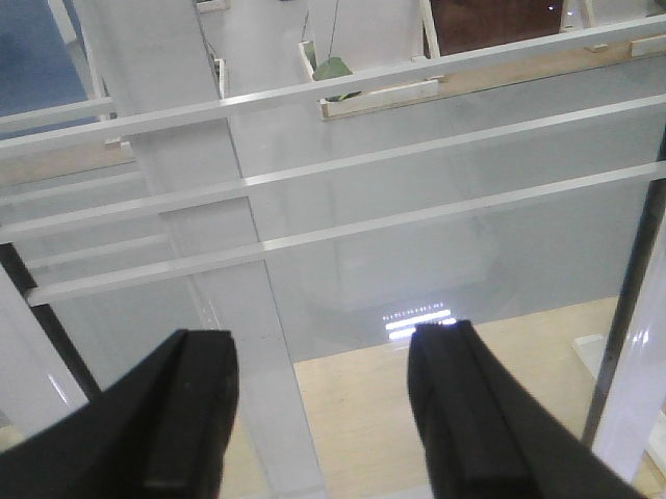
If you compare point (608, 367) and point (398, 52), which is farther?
point (608, 367)

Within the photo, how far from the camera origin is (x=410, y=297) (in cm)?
49.9

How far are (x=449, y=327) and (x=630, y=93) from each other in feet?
1.266

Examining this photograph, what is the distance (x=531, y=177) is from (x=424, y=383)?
15.02 inches

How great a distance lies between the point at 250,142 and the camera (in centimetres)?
39.0

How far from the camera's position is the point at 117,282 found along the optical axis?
1.495 ft

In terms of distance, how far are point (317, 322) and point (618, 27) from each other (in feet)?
1.144

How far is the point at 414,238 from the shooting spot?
1.497 feet

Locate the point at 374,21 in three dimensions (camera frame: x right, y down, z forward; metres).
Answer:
(0.036, -0.139, 0.349)

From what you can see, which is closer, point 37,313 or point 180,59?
point 180,59

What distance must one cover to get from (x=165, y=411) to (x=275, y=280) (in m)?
0.384

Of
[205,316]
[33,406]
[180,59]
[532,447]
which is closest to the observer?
[532,447]

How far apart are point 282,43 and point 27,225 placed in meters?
0.242

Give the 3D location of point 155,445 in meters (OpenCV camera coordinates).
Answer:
(-0.026, 0.035, 0.083)

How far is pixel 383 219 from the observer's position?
43.5cm

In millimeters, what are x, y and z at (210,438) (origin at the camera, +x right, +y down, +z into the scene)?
(-18, 35, 86)

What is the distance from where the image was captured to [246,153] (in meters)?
0.394

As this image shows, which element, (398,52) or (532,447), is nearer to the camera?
(532,447)

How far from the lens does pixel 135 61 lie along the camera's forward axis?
0.344m

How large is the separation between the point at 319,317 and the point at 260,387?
3.85 inches

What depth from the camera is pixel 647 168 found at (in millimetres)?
451

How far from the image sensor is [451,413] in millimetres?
84

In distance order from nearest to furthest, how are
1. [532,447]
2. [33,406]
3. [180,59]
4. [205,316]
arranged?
[532,447] < [180,59] < [205,316] < [33,406]
